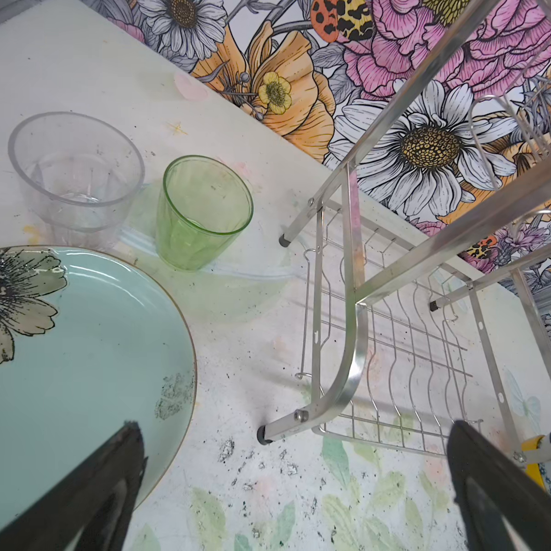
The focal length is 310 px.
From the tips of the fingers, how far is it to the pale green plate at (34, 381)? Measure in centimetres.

23.0 centimetres

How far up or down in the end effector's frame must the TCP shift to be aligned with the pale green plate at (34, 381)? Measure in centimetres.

8.3 centimetres down

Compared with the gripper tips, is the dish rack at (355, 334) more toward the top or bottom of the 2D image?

top

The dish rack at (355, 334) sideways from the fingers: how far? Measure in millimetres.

43 millimetres to the right

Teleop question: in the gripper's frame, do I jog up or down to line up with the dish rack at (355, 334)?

down

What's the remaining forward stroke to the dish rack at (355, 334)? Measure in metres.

0.112 metres

